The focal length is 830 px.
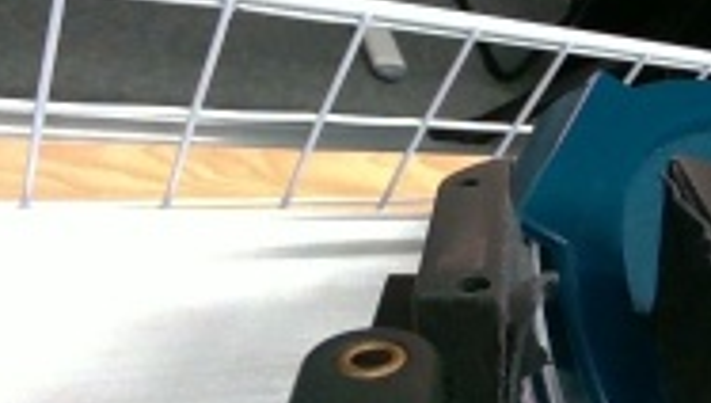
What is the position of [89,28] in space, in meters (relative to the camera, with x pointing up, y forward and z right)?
(0.290, 1.482, -0.433)

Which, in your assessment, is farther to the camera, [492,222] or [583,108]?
[583,108]

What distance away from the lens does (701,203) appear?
3.37 inches

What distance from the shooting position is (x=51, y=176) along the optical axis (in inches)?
17.58

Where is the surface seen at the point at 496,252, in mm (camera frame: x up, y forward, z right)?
(-5, 83, 14)

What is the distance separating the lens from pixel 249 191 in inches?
18.96

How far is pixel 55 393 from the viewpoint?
34.5 centimetres

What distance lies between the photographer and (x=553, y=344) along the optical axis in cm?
8.9

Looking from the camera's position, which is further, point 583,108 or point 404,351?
point 583,108

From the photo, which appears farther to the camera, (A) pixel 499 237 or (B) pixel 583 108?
(B) pixel 583 108

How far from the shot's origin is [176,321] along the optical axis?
387 millimetres

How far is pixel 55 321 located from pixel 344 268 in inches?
5.58

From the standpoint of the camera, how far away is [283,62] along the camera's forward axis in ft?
5.331

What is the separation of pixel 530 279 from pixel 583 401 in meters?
0.014

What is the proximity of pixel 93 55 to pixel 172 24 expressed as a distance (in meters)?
0.168

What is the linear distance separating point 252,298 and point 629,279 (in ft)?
1.067

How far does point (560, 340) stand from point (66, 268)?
334mm

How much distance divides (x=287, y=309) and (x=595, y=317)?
1.092ft

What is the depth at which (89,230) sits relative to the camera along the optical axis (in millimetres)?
406

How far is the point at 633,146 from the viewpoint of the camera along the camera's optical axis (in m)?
0.118

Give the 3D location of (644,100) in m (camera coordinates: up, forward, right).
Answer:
(0.017, 0.132, 0.048)
